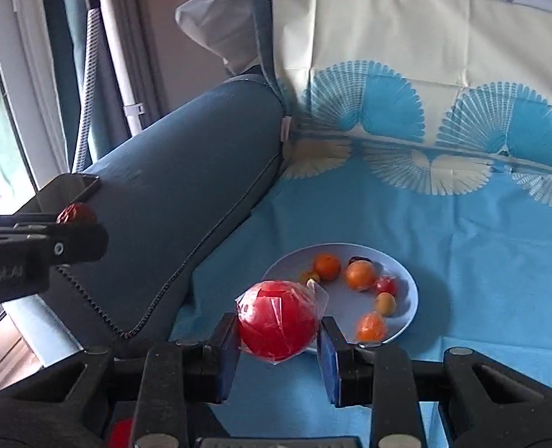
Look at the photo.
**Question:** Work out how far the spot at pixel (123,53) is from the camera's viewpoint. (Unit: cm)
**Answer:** 87.0 cm

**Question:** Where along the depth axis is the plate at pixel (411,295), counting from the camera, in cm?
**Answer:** 48.1 cm

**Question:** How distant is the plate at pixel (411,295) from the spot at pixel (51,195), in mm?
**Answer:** 459 mm

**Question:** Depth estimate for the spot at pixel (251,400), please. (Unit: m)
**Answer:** 0.400 m

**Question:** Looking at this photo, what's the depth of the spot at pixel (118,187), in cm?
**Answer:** 48.8 cm

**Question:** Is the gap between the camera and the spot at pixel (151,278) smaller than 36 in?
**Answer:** yes

